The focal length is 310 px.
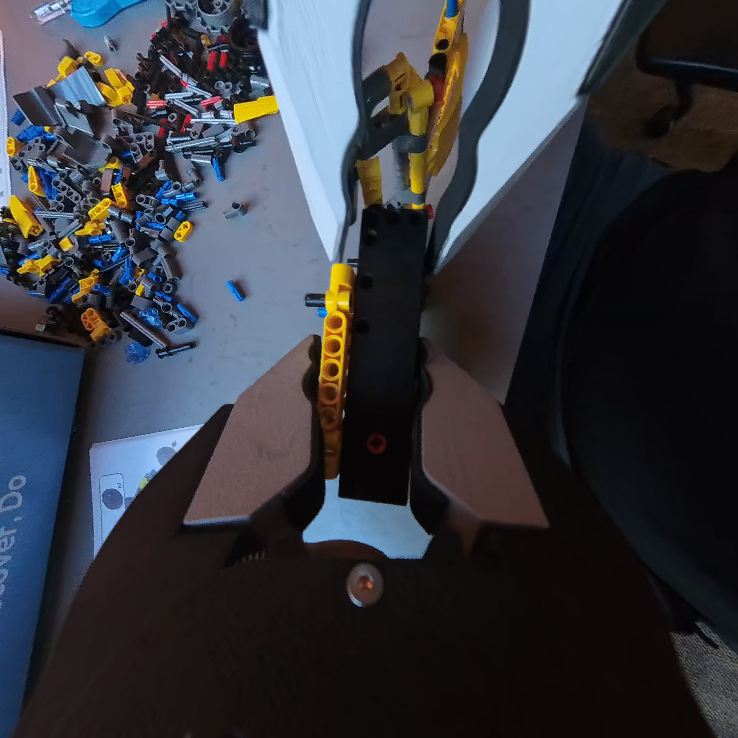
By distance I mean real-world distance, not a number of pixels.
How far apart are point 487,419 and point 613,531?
3.5 cm

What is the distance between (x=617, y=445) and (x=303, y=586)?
0.25 metres

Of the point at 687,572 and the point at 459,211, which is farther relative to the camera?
the point at 687,572

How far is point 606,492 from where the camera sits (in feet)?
0.74

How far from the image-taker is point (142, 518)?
0.06m

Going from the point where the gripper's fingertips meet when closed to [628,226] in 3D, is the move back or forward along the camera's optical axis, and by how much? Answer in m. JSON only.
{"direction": "forward", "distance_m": 0.109}

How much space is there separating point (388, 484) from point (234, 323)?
169mm

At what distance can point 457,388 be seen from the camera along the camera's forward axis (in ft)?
0.32

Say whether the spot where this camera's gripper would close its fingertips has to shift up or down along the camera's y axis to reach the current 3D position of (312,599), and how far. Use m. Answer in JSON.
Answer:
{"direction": "down", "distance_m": 0.051}

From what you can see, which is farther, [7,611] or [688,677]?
[688,677]

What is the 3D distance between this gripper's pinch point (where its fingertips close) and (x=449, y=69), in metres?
0.12

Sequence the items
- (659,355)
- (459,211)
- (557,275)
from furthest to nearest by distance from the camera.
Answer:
(557,275) > (659,355) > (459,211)

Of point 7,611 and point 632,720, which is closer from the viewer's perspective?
point 632,720

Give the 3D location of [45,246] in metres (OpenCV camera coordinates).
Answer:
(-0.243, -0.092, 0.233)

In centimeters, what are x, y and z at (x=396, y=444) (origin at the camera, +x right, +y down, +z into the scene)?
(0.9, 2.5, 10.4)

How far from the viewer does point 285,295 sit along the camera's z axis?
0.710 feet

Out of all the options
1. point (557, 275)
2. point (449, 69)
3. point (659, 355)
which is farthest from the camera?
point (557, 275)

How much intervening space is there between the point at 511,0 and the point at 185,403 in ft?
0.79

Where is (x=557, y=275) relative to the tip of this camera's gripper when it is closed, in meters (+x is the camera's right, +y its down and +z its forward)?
(0.172, -0.070, 0.129)

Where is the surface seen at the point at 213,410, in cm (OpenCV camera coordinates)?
(-10.7, 2.9, 21.3)

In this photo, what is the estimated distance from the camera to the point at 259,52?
0.719 feet

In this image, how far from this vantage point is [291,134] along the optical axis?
8.7cm

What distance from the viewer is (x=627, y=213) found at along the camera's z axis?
26.9cm

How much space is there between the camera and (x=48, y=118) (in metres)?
0.24

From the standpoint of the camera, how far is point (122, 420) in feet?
0.72

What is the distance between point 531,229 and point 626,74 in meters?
1.16

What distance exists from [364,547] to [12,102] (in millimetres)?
454
